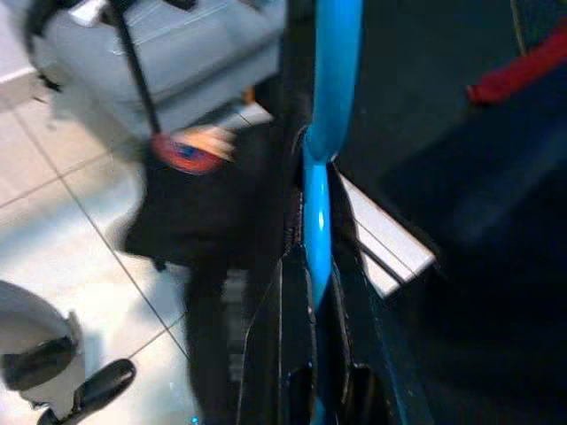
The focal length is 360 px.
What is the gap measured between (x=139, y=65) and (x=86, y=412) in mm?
681

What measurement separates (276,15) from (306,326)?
98.6 cm

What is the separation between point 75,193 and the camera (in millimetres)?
1010

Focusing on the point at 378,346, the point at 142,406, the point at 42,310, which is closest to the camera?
the point at 378,346

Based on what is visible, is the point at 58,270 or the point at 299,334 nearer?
the point at 299,334

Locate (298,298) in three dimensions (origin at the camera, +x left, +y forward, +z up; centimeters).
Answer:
(-0.3, 7.5, -1.9)

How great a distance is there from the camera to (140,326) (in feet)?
2.784

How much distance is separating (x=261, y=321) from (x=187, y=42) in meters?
0.880

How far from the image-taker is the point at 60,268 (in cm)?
90.3

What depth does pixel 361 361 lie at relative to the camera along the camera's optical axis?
0.211 ft

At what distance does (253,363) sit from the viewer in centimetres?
6.9

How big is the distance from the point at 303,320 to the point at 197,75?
0.873m

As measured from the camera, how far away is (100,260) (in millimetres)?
923

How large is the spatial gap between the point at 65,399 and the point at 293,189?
702 millimetres

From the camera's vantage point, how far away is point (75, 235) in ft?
3.115

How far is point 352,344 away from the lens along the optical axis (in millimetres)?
67

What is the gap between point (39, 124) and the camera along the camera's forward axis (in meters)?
1.124

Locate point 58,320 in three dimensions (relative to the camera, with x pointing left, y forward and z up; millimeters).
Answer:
(312, 488, -157)

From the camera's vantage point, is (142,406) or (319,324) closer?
(319,324)

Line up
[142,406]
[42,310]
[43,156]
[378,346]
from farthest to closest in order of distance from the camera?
1. [43,156]
2. [142,406]
3. [42,310]
4. [378,346]

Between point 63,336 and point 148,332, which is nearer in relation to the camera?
point 63,336

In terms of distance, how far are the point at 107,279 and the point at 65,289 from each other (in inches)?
3.98

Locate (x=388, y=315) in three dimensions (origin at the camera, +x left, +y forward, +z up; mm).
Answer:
(-23, 75, -23)
